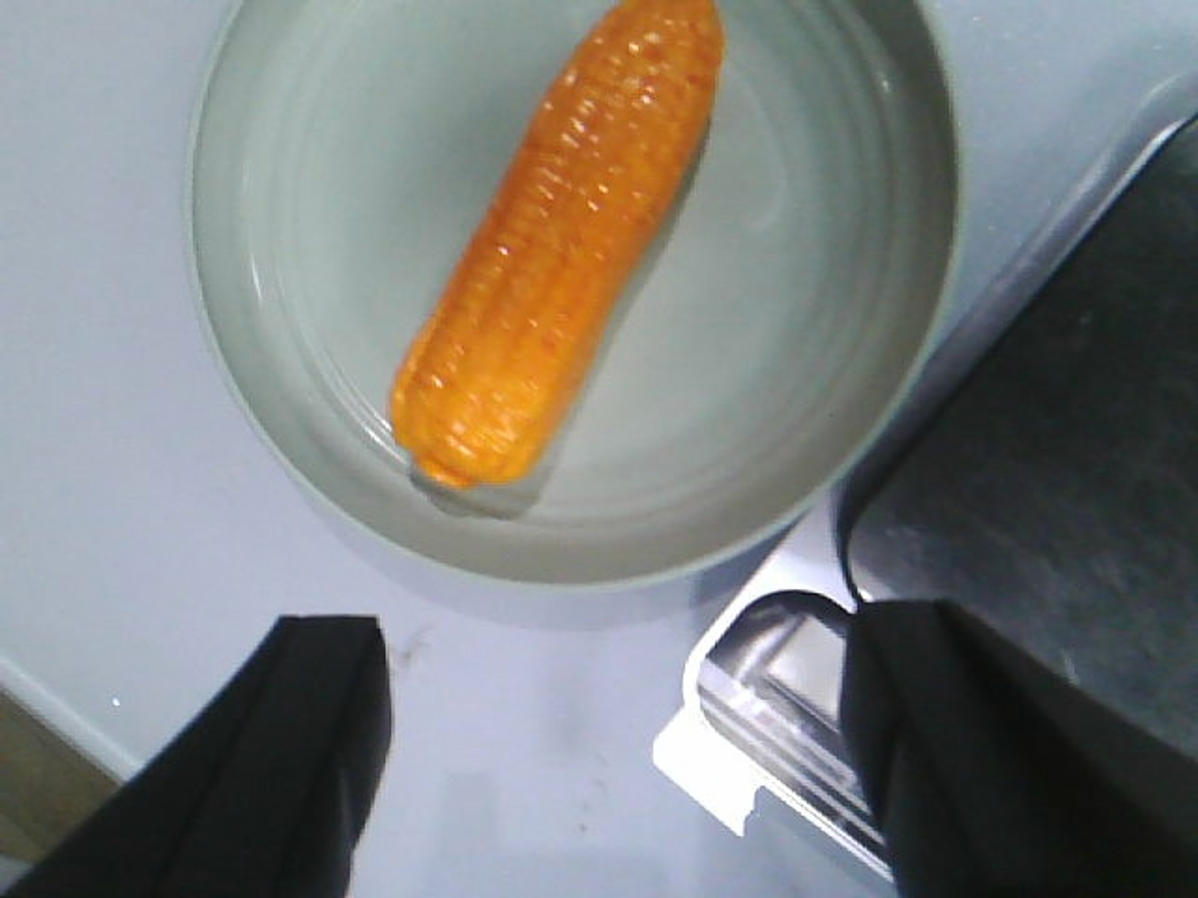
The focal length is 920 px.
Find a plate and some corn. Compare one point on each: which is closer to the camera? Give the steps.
Plate: pixel (360, 122), depth ≈ 25.5 cm
Corn: pixel (493, 373), depth ≈ 22.0 cm
Comparison: 22.0 < 25.5
Closer: corn
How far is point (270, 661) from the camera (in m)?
0.098
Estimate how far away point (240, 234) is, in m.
0.255
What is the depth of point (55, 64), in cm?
27.9
